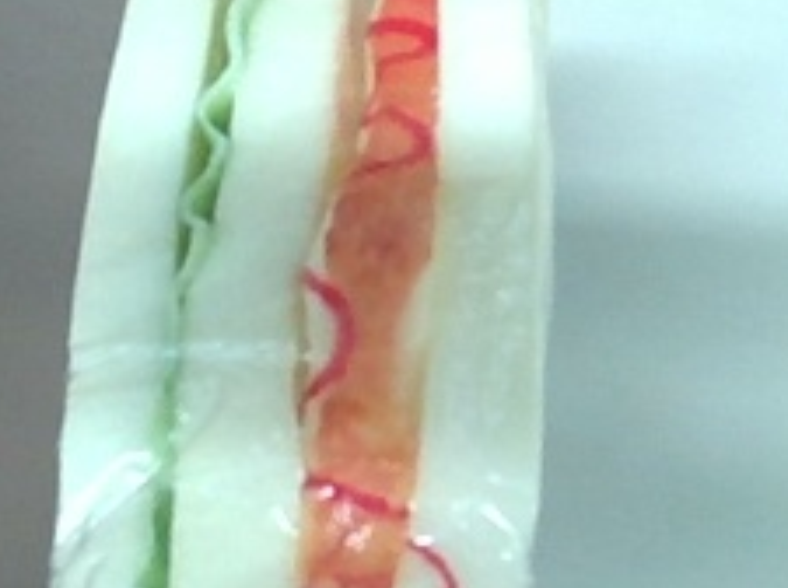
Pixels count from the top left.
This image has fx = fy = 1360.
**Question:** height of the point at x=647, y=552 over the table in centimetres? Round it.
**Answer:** 0 cm

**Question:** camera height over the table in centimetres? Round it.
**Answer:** 30 cm

